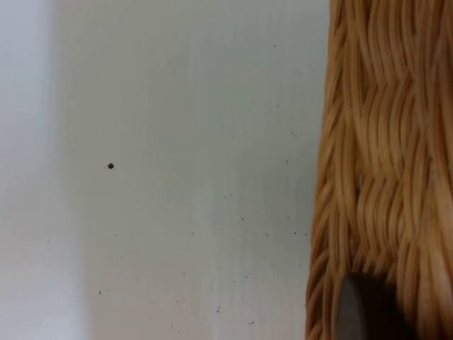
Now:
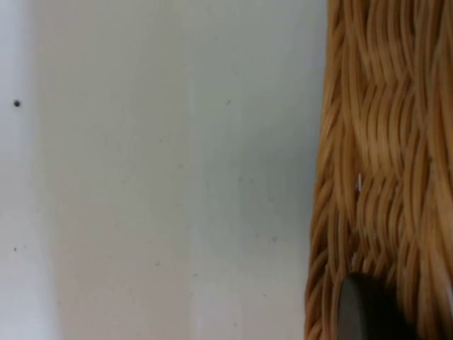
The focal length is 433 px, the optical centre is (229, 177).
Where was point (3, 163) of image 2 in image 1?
[96, 216]
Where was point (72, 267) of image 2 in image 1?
[146, 309]
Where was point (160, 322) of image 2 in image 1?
out of view
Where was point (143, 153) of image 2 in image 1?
[209, 209]
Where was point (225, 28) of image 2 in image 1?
[283, 100]
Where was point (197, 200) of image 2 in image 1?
[254, 252]
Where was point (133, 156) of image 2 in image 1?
[201, 211]
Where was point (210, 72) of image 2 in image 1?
[269, 138]
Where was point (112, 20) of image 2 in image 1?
[189, 96]
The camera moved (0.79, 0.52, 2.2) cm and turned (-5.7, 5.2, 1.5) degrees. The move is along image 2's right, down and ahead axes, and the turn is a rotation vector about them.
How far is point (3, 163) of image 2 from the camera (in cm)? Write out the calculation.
In image 1: (96, 216)
Lens distortion: small
Corrected for the turn = (96, 216) rotated by (5.7, -5.2, -1.5) degrees = (53, 177)
Parallax in x = 53 - 3 = 50 px
Pixels from centre = 53 - 229 = -176 px
Depth = (focal length * move right - pixels from centre * move ahead) / parallax = (433 * 0.79 - (-176) * 2.2) / 50 = (342.07 - (-387.2)) / 50 = 729.27 / 50 = 14.6 cm
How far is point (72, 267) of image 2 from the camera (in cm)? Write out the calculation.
In image 1: (146, 309)
Lens distortion: small
Corrected for the turn = (146, 309) rotated by (5.7, -5.2, -1.5) degrees = (110, 268)
Parallax in x = 110 - 72 = 38 px
Pixels from centre = 110 - 229 = -119 px
Depth = (focal length * move right - pixels from centre * move ahead) / parallax = (433 * 0.79 - (-119) * 2.2) / 38 = (342.07 - (-261.8)) / 38 = 603.87 / 38 = 15.9 cm
